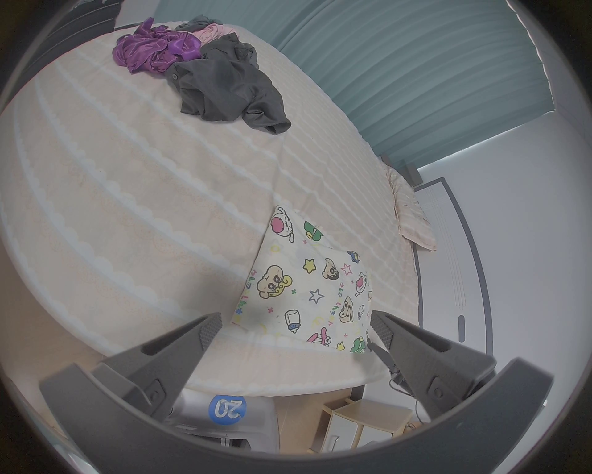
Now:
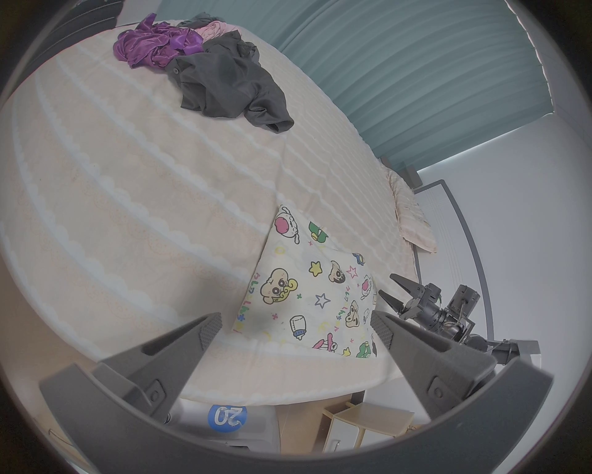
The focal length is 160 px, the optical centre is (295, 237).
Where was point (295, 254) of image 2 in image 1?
[290, 252]
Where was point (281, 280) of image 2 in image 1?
[276, 276]
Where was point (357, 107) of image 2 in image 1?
[356, 106]
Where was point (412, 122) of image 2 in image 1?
[412, 120]
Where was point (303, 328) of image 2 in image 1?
[298, 322]
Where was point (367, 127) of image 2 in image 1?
[366, 125]
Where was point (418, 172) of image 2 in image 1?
[418, 170]
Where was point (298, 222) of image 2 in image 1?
[294, 222]
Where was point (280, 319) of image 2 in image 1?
[275, 312]
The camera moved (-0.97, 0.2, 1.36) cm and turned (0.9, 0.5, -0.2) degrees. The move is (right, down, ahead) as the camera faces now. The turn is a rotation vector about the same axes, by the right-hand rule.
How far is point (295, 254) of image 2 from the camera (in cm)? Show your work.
In image 1: (290, 252)
Lens distortion: small
Corrected for the turn = (290, 252) rotated by (-0.9, -0.5, 0.2) degrees = (289, 255)
Disparity in x = 289 - 295 = -6 px, too small to triangulate
Estimated depth ≈ 21.5 cm
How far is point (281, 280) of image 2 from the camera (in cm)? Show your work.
In image 1: (276, 276)
Lens distortion: small
Corrected for the turn = (276, 276) rotated by (-0.9, -0.5, 0.2) degrees = (274, 279)
Disparity in x = 274 - 281 = -7 px, too small to triangulate
Estimated depth ≈ 19.7 cm
